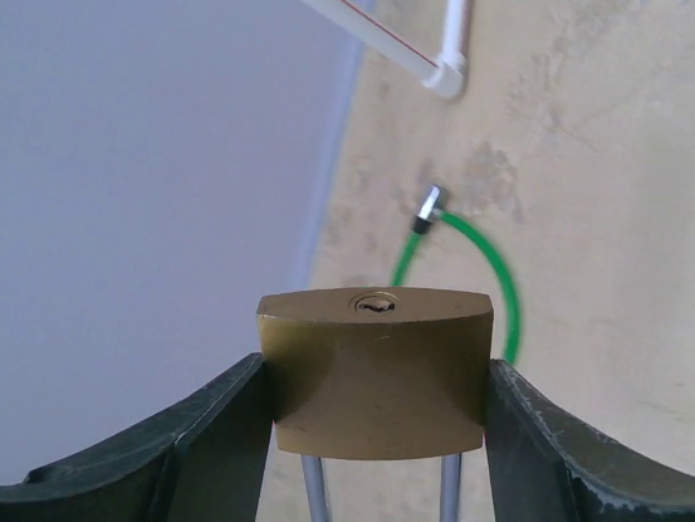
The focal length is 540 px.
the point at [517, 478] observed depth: 0.098 metres
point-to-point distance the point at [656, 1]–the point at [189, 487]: 0.561 metres
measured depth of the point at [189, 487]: 0.087 metres
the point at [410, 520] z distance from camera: 0.563 metres
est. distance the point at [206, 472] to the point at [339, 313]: 0.047 metres
